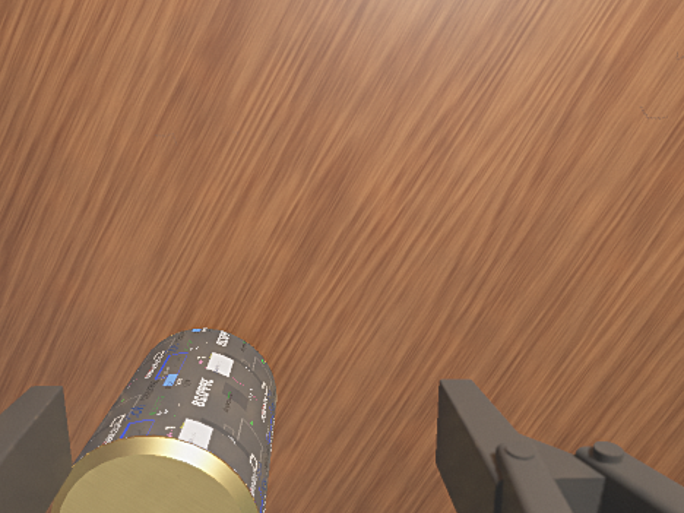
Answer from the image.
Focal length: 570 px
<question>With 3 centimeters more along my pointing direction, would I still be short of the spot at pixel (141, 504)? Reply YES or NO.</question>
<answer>YES</answer>
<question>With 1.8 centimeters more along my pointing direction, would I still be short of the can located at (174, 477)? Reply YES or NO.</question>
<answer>YES</answer>
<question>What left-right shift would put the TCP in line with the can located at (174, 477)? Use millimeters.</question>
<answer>29 millimeters to the left</answer>
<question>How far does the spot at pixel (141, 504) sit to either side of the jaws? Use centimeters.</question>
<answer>4 centimeters to the left</answer>
